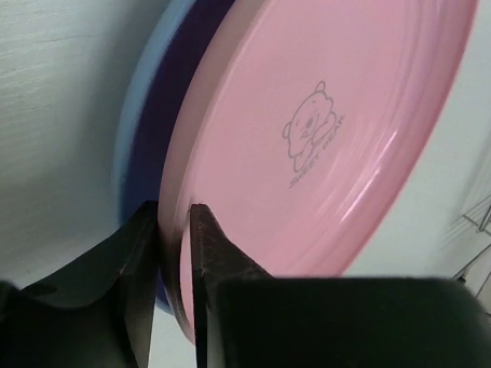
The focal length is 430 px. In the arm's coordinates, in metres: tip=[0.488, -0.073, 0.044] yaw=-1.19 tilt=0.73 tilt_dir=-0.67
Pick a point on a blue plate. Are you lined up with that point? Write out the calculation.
Blue plate: at (192, 17)
Going straight down, the gripper lands at: (135, 179)
Offset right in the image ≈ 0.015 m
Offset up in the image ≈ 0.063 m
Image right, in the arm's axes = (cos(yaw), sin(yaw)) = (cos(-1.19), sin(-1.19)) = (0.372, -0.928)
Image up, in the arm's axes = (-sin(yaw), cos(yaw)) = (0.928, 0.372)
Move = offset right × image right + offset up × image up = 0.015 × (0.372, -0.928) + 0.063 × (0.928, 0.372) = (0.064, 0.010) m
New position = tip + move = (0.488, -0.073) + (0.064, 0.010) = (0.552, -0.063) m
Distance to move = √(0.064² + 0.010²) = 0.065 m
Lined up (within 0.02 m)? 0.065 ≥ 0.02, so no
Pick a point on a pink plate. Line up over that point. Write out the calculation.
Pink plate: at (326, 71)
Going straight down, the gripper lands at: (135, 179)
Offset right in the image ≈ 0.088 m
Offset up in the image ≈ 0.031 m
Image right, in the arm's axes = (cos(yaw), sin(yaw)) = (cos(-1.19), sin(-1.19)) = (0.372, -0.928)
Image up, in the arm's axes = (-sin(yaw), cos(yaw)) = (0.928, 0.372)
Move = offset right × image right + offset up × image up = 0.088 × (0.372, -0.928) + 0.031 × (0.928, 0.372) = (0.062, -0.070) m
New position = tip + move = (0.488, -0.073) + (0.062, -0.070) = (0.550, -0.143) m
Distance to move = √(0.062² + (-0.070)²) = 0.094 m
Lined up before the move (within 0.02 m)? 0.094 ≥ 0.02, so no
